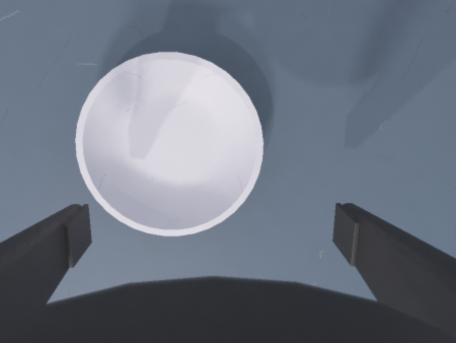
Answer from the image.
Prompt: Which way is the bowl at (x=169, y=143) from the gripper, left or right?
Response: Pretty sure it's left.

Prompt: How far to the left or right of where the gripper is pointing is the point at (x=303, y=132) in centimetres? A rough figure will do.
Response: That's 5 centimetres to the right.

Prompt: How far forward until the jaws are level with the bowl in centimetres? A rough figure will do.
Response: Around 4 centimetres to go.

Prompt: How far does the TCP still need to travel forward to reach the level of the point at (x=308, y=227) in centimetres? A rough figure will do.
Response: Around 5 centimetres to go.

Prompt: For alignment with the point at (x=308, y=227), what lateral step should the arm take in centimetres? A rough figure will do.
Response: Around 5 centimetres to the right.

